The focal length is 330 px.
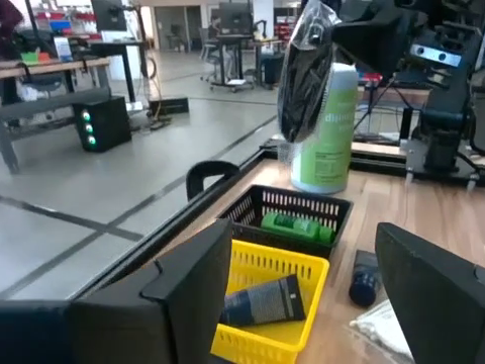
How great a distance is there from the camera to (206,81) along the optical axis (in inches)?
235.71

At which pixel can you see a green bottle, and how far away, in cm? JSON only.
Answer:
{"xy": [292, 224], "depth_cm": 44.2}

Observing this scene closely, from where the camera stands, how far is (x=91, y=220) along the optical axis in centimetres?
221.0

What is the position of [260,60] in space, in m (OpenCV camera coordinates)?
(0.321, -2.113, 5.739)

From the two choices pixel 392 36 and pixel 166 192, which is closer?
pixel 392 36

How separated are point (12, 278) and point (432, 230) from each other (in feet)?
6.441

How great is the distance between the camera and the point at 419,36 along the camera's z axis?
11.51 inches

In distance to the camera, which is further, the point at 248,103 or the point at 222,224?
the point at 248,103

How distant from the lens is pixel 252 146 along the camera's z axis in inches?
131.55

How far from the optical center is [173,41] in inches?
220.24

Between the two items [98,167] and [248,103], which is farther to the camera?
[248,103]

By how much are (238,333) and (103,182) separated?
2719mm

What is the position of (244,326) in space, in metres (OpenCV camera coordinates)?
(0.002, 0.140, 0.318)

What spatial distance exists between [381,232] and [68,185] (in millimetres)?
2993

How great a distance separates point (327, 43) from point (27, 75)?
11.399 ft

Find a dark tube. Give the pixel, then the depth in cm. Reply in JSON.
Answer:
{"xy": [263, 303], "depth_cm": 32.1}

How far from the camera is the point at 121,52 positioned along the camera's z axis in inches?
152.58

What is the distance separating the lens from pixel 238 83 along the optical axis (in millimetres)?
5754

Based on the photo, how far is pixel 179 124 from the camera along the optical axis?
4.241 m
